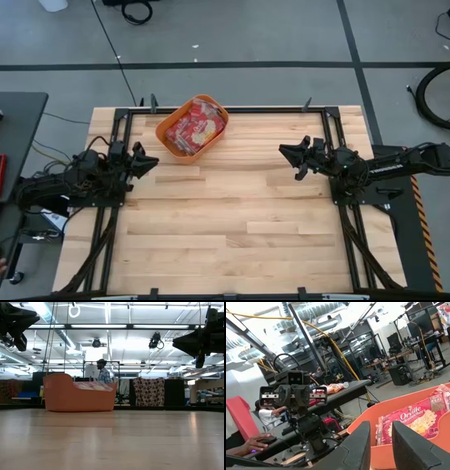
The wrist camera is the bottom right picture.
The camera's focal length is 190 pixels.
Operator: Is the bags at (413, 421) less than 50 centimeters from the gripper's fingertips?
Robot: Yes.
